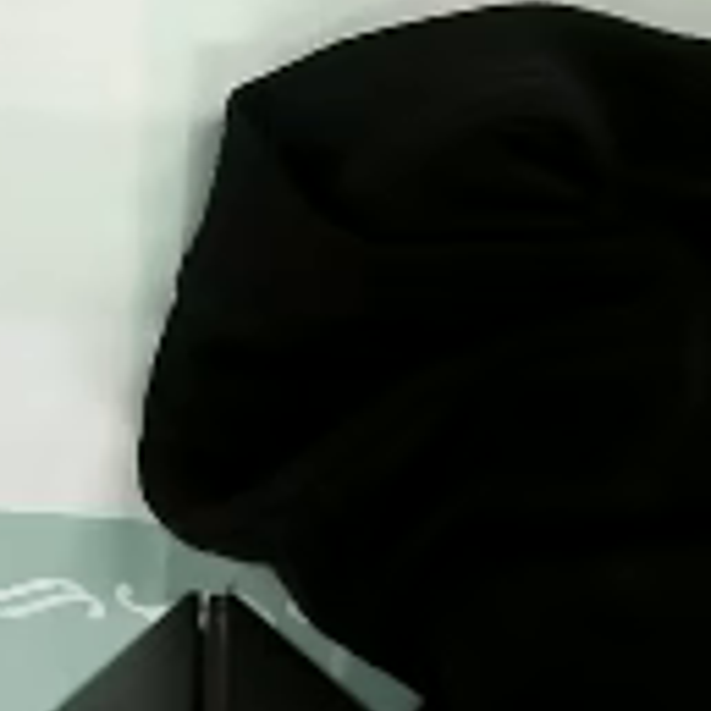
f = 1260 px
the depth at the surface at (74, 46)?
Somewhere near 23.2 cm.
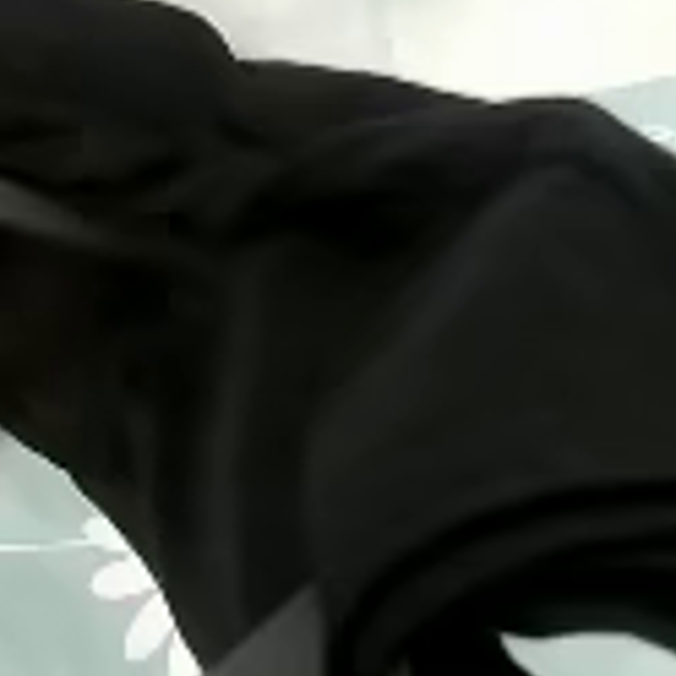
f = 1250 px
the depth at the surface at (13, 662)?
Somewhere near 49.6 cm.
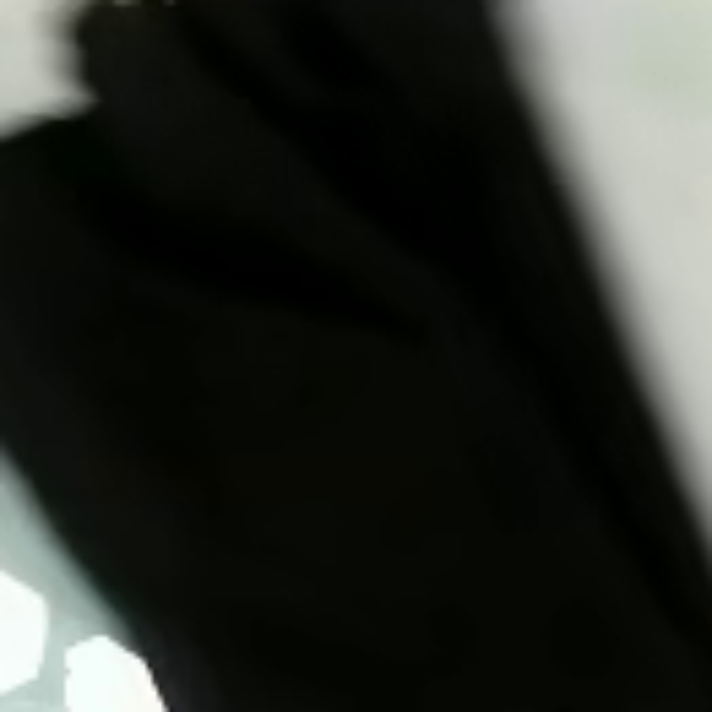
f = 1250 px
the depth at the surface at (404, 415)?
Somewhere near 35.8 cm.
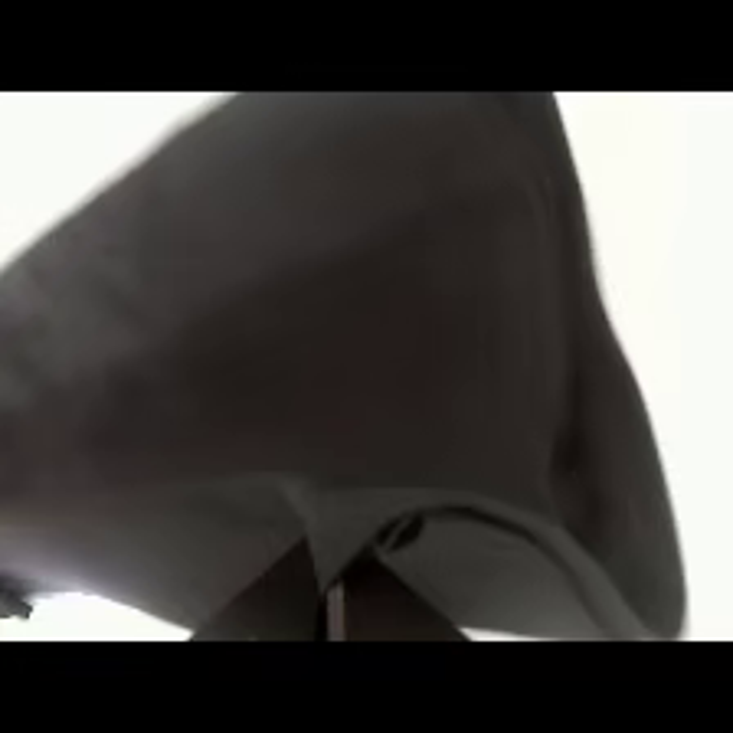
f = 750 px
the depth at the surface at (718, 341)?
Somewhere near 17.6 cm.
